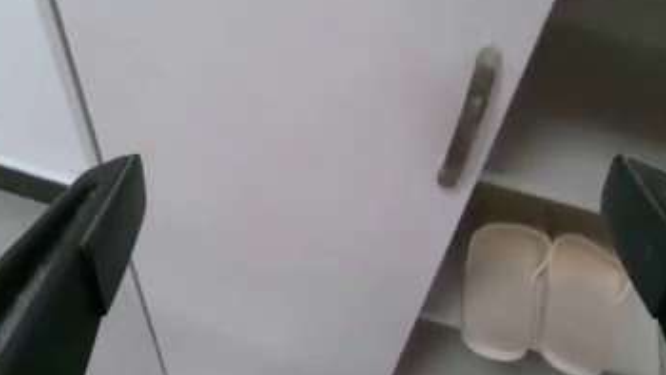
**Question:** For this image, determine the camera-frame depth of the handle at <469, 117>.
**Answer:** About 35.9 centimetres.

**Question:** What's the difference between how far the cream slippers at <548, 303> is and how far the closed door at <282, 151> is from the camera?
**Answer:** About 25.9 centimetres.

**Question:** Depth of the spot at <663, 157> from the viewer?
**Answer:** About 53.9 centimetres.

